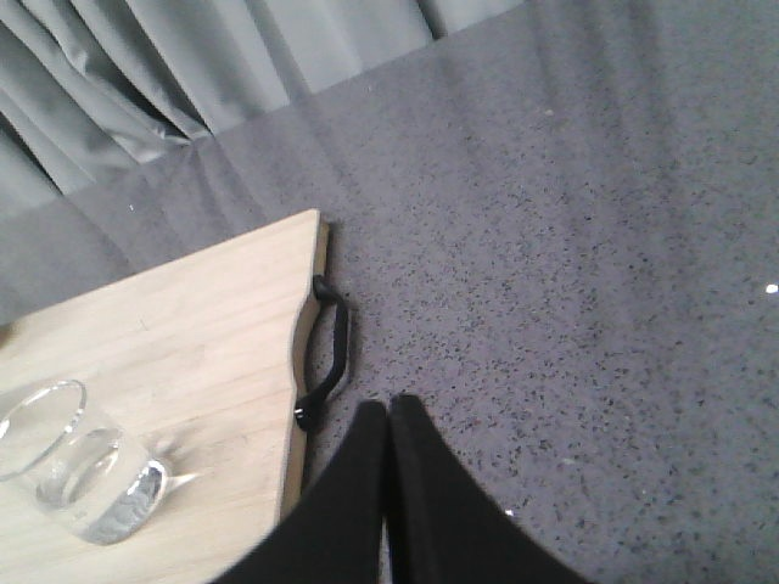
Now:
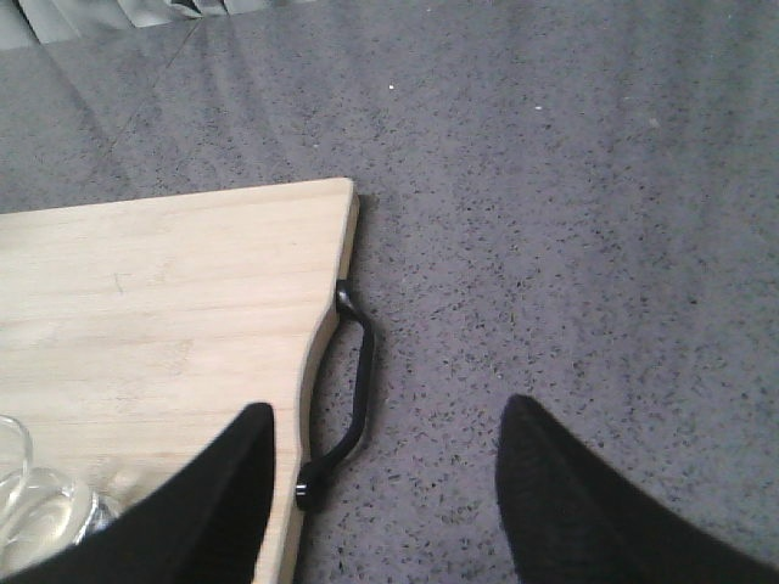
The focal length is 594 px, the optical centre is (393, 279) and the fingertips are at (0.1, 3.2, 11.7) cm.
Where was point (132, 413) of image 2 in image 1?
[165, 401]
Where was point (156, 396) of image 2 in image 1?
[182, 385]
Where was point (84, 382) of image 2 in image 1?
[126, 392]
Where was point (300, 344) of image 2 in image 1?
[288, 323]
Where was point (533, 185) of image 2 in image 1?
[462, 178]
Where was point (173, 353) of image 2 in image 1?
[192, 356]
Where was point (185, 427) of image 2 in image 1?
[207, 397]
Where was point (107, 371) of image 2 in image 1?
[143, 381]
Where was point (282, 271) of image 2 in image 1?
[270, 281]
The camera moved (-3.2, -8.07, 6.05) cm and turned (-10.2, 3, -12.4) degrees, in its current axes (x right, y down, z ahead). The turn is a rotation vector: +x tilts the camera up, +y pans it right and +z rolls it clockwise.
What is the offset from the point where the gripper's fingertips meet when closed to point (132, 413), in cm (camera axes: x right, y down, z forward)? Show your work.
Match in image 1: (165, 401)
Lens distortion: small
Without the rotation = (165, 401) rotated by (10.2, -3, 12.4) degrees = (122, 241)
Parallax in y = 241 − 413 = -172 px
Pixels from centre = 241 − 279 = -38 px
Depth = (focal length × move down − pixels from centre × move ahead) / parallax = (594 × (-8.07) − (-38) × 6.05) / (-172) = (-4793.58 − (-229.9)) / (-172) = -4563.68 / (-172) = 26.5 cm
Right of the camera = (x − centre x) × depth / focal length = (132 − 393) × 26.5 / 594 = -11.6 cm
Down from the camera = (y − centre y) × depth / focal length = (413 − 279) × 26.5 / 594 = 6.0 cm
Offset = (right, down, depth) − fingertips = (-11.6, 6.0, 26.5) − (0.1, 3.2, 11.7) = (-11.7, 2.8, 14.8) cm
Would closing now pinch that exact spot? no
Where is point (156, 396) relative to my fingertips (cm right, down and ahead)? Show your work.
Match in image 1: (182, 385)
Lens distortion: small
Without the rotation = (182, 385) rotated by (10.2, -3, 12.4) degrees = (142, 229)
Parallax in y = 229 − 396 = -167 px
Pixels from centre = 229 − 279 = -50 px
Depth = (focal length × move down − pixels from centre × move ahead) / parallax = (594 × (-8.07) − (-50) × 6.05) / (-167) = (-4793.58 − (-302.5)) / (-167) = -4491.08 / (-167) = 26.9 cm
Right of the camera = (x − centre x) × depth / focal length = (156 − 393) × 26.9 / 594 = -10.7 cm
Down from the camera = (y − centre y) × depth / focal length = (396 − 279) × 26.9 / 594 = 5.3 cm
Offset = (right, down, depth) − fingertips = (-10.7, 5.3, 26.9) − (0.1, 3.2, 11.7) = (-10.8, 2.1, 15.2) cm
Would closing now pinch that exact spot? no
